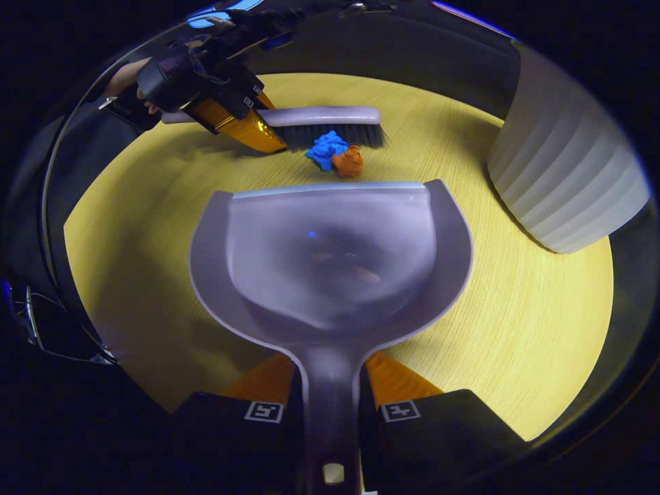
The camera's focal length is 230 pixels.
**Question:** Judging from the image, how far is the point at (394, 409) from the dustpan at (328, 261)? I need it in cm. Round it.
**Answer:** roughly 13 centimetres

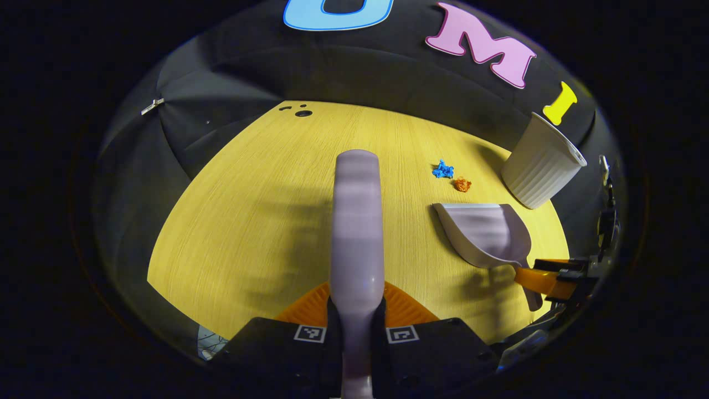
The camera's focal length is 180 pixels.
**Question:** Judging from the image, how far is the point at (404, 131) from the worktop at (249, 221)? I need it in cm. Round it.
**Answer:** roughly 47 centimetres

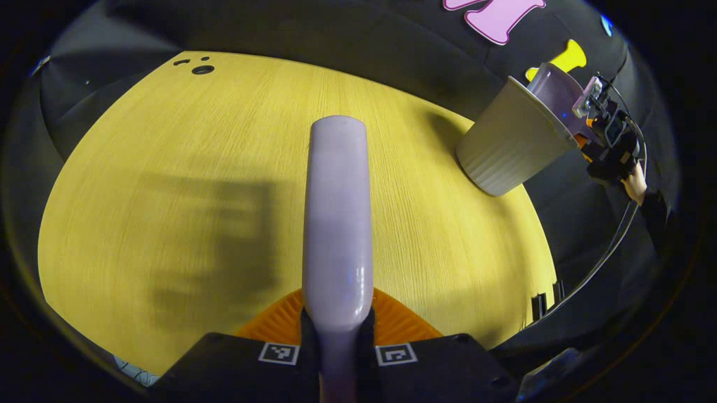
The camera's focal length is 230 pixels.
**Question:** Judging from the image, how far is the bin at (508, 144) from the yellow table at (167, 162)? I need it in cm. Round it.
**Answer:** roughly 58 centimetres

